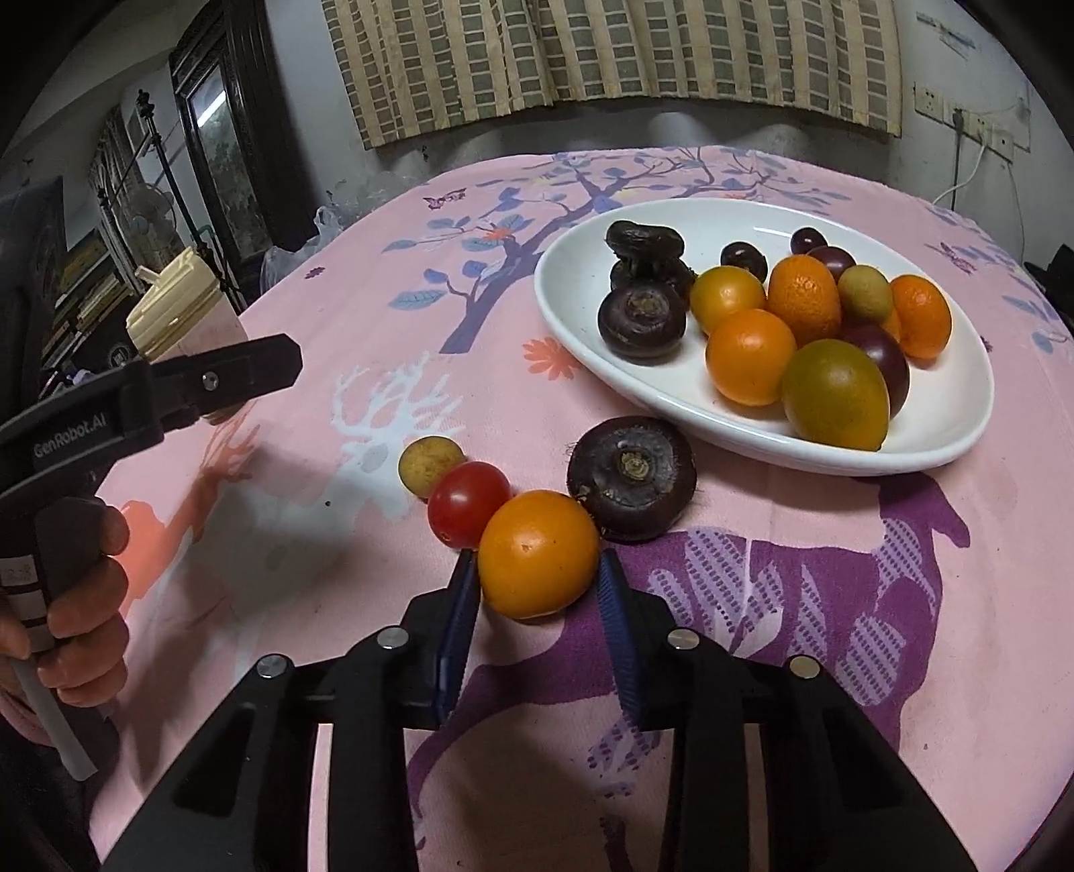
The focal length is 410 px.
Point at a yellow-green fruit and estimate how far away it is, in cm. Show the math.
Pixel: (427, 458)
Opposite edges: (404, 486), (449, 439)
Span in pixels = √((449 − 404)² + (486 − 439)²) = 65 px
Physical span ≈ 2.5 cm
Distance = focal length × physical span ÷ span in pixels = 410 × 2.5 ÷ 65 = 15.8 cm
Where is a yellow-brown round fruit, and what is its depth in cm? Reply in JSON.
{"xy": [721, 292], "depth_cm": 15.7}
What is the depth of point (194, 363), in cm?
8.2
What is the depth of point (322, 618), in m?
0.134
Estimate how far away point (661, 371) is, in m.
0.171
